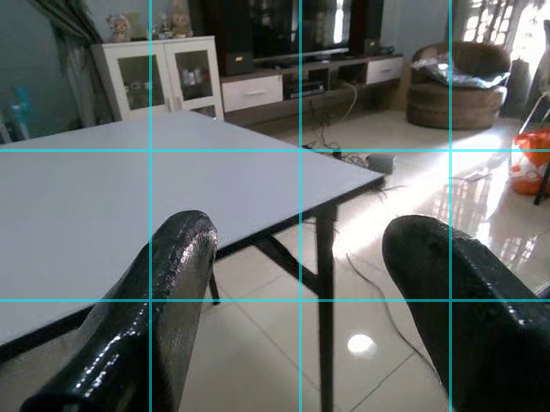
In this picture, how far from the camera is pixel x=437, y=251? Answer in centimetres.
~7.8 cm
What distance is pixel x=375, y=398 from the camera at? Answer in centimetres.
~88.8 cm
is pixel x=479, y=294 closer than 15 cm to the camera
Yes
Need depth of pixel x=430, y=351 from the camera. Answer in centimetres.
~8.3 cm
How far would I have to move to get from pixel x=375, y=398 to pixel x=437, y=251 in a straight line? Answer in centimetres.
~97.2 cm
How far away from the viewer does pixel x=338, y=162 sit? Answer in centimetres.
~57.1 cm
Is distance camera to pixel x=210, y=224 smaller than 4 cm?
No
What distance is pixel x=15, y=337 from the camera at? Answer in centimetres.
~29.4 cm
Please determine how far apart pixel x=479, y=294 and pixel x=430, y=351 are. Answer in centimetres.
~2.5 cm
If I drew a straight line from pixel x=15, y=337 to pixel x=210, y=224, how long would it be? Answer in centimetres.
~29.8 cm
